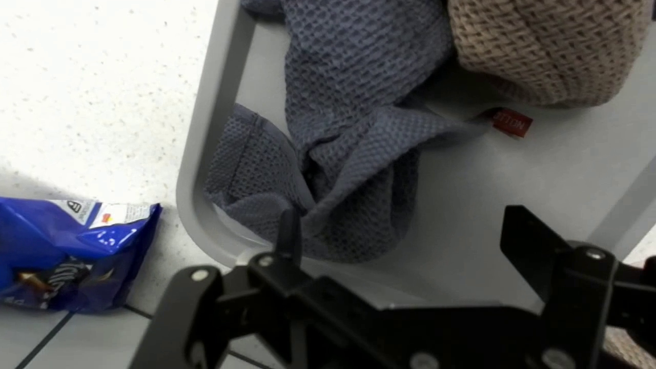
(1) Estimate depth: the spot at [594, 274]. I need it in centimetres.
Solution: 10.1 cm
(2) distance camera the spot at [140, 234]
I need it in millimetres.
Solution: 258 mm
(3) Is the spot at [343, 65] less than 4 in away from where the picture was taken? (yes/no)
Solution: no
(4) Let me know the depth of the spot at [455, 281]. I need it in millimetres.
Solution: 292 mm
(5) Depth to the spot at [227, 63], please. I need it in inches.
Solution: 8.8 in
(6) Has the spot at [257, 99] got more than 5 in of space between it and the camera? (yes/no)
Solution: yes
